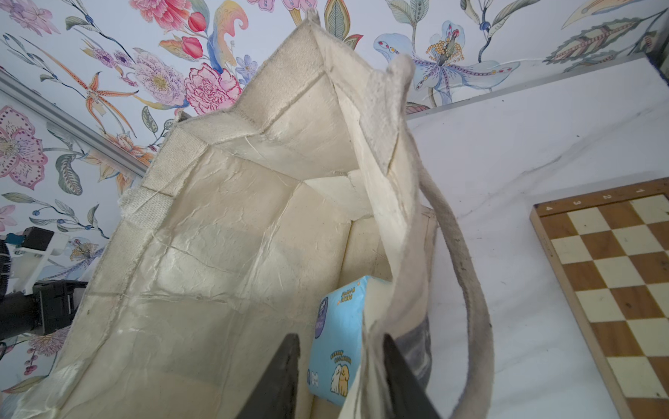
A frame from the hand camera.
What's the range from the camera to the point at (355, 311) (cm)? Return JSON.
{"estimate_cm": 22.9}

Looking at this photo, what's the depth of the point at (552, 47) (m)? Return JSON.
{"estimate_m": 0.396}

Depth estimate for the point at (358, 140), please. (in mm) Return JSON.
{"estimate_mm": 134}

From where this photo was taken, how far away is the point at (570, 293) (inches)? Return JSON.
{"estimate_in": 9.9}

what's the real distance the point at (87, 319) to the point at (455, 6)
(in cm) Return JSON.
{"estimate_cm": 56.2}

